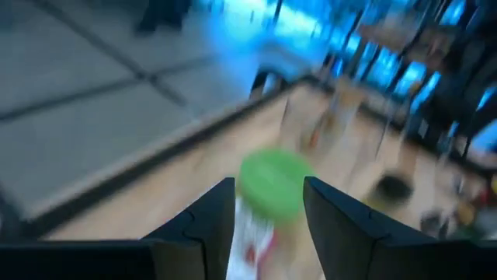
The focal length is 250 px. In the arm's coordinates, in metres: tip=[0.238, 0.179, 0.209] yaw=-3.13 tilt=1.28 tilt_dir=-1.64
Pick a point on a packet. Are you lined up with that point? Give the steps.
Packet: pixel (255, 232)
Going straight down, the gripper lands: below the image
Offset right in the image ≈ 0.037 m
Offset up in the image ≈ 0.091 m
Image right, in the arm's axes = (cos(yaw), sin(yaw)) = (cos(-3.13), sin(-3.13)) = (-1.000, -0.012)
Image up, in the arm's axes = (-sin(yaw), cos(yaw)) = (0.012, -1.000)
Move = offset right * image right + offset up * image up = 0.037 * (-1.000, -0.012) + 0.091 * (0.012, -1.000) = (-0.036, -0.091) m
Goal = tip + move = (0.238, 0.179) + (-0.036, -0.091) = (0.202, 0.088) m
Length of the move = sqrt((-0.036)^2 + (-0.091)^2) = 0.098 m
Lined up (within 0.02 m)? 0.098 >= 0.02, so no
